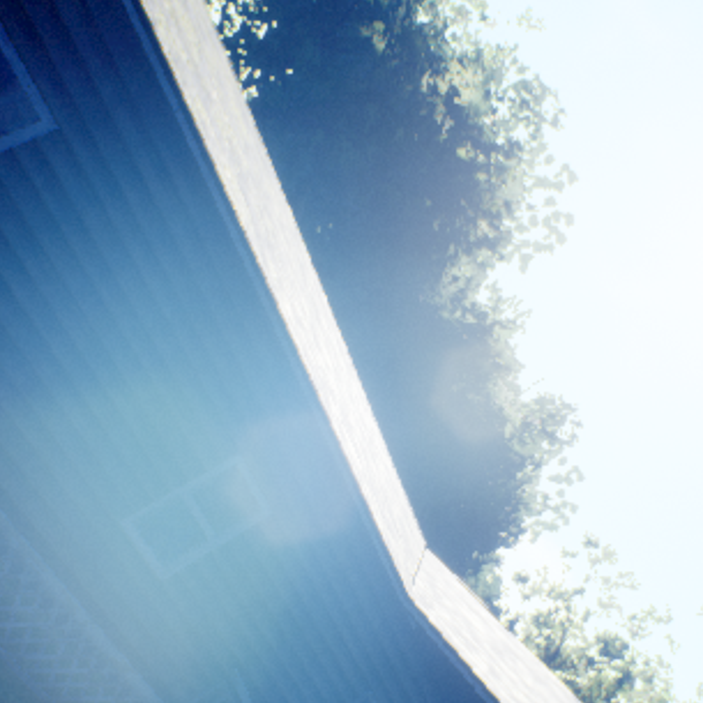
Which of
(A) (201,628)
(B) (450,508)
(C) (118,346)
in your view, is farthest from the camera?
(B) (450,508)

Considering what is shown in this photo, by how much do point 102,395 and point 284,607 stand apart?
403cm

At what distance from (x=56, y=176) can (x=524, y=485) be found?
45.8m

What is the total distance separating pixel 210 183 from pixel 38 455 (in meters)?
3.58

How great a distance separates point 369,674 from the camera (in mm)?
11205

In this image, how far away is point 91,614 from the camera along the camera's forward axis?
8870 mm

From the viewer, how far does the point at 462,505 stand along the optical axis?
48.5 metres

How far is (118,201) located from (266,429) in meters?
3.10

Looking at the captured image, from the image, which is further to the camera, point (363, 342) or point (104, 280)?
point (363, 342)

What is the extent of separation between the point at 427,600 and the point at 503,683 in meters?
1.70

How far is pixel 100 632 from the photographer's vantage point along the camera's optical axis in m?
8.88

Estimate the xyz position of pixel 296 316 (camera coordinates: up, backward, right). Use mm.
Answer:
(344, -8378, -588)

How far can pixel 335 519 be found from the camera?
1000 centimetres

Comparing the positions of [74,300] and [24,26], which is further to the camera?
[74,300]

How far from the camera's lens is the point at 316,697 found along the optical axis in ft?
35.7

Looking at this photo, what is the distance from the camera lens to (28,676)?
8.87 metres

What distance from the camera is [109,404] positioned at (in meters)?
8.23

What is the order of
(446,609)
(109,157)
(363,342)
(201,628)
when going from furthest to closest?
(363,342) → (446,609) → (201,628) → (109,157)

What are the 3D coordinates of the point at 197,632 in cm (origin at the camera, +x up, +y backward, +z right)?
(-376, -960, -202)

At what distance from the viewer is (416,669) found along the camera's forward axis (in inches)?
458

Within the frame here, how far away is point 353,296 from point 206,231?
132ft

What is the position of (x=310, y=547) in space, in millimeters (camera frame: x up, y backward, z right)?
(-2724, -9963, -547)

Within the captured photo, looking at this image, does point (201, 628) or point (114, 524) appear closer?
point (114, 524)
